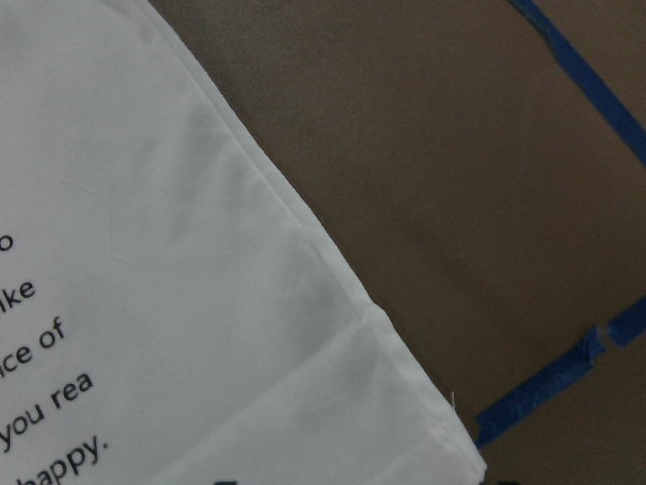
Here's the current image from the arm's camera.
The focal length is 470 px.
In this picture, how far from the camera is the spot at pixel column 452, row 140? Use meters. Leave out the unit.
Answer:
0.195
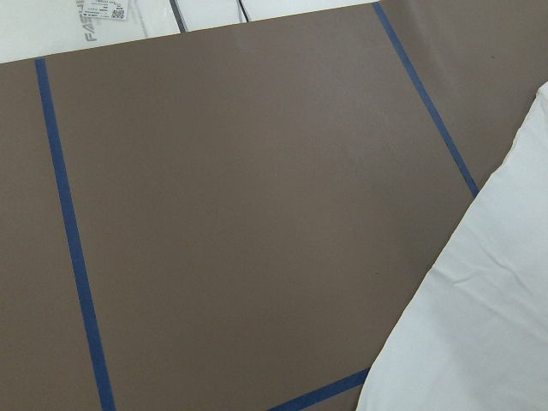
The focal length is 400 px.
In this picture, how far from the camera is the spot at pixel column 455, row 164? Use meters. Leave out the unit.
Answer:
0.440
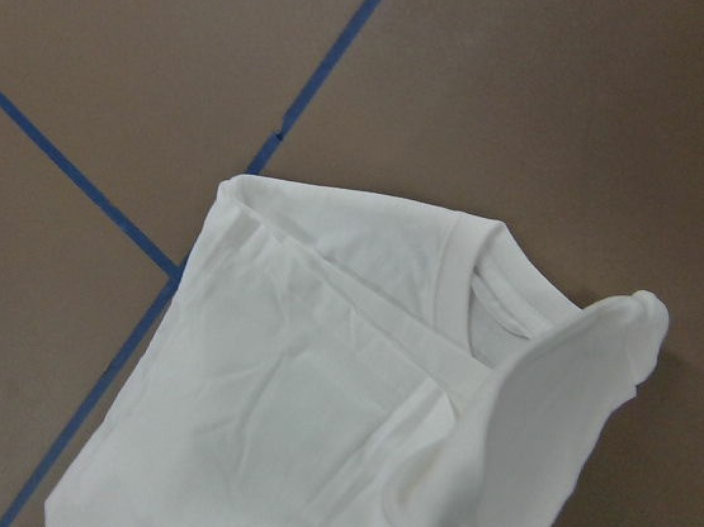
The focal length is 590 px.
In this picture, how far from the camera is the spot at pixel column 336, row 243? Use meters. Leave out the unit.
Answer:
0.377
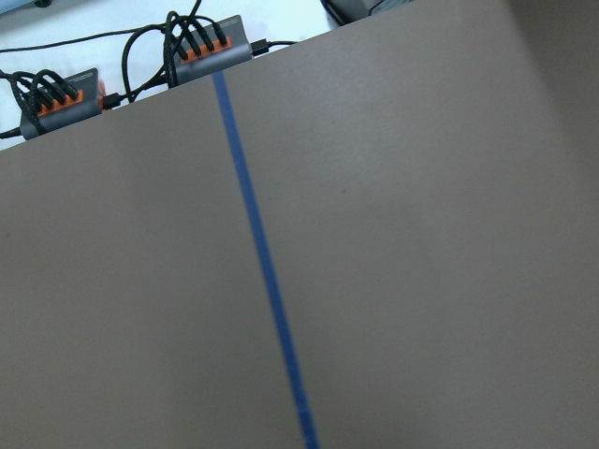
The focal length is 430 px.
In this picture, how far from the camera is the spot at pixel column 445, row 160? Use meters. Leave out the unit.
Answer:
0.339
